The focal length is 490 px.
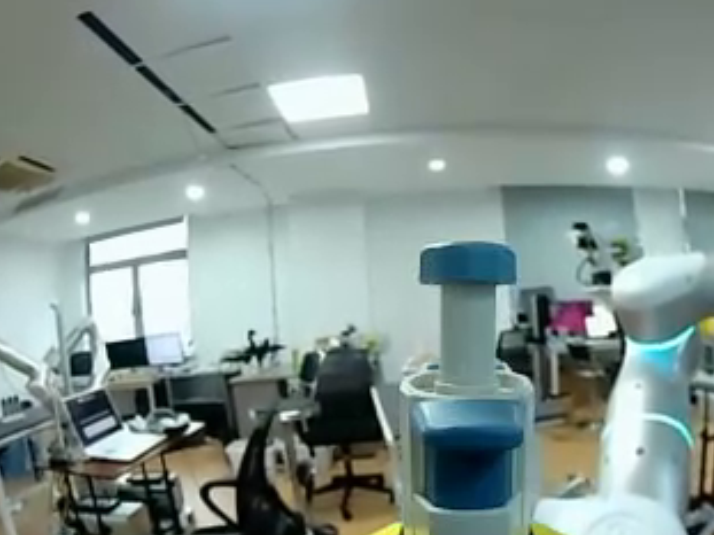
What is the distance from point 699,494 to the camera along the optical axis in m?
1.91

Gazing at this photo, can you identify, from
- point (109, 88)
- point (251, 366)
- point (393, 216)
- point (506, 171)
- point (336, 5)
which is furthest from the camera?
point (393, 216)

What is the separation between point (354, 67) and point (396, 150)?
1370 millimetres

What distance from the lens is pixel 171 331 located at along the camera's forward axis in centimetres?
560.7

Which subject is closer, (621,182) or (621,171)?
(621,171)

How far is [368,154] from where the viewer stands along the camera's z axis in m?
4.16

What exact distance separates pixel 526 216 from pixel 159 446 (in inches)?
181.71

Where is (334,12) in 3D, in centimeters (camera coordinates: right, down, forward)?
(-17.0, -124.9, 216.5)

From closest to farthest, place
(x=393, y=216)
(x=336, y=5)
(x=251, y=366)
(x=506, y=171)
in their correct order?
(x=336, y=5)
(x=251, y=366)
(x=506, y=171)
(x=393, y=216)

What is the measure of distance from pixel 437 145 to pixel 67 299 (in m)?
4.97

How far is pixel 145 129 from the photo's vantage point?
3.23m

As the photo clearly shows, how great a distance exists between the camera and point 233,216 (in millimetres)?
5625

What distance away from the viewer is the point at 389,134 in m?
3.83

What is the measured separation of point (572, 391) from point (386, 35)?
3.87 m

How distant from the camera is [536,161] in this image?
4434 millimetres

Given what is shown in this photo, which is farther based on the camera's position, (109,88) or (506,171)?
(506,171)

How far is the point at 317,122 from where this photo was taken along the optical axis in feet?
11.94

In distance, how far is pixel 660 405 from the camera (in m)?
0.42

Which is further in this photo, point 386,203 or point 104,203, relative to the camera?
point 386,203

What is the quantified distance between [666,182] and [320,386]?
4792 mm

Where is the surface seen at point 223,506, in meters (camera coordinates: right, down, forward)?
(-0.979, 1.560, 2.966)

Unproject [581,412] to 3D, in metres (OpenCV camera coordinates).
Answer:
(2.173, 1.392, 4.234)

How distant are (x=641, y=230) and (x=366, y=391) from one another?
4229 millimetres
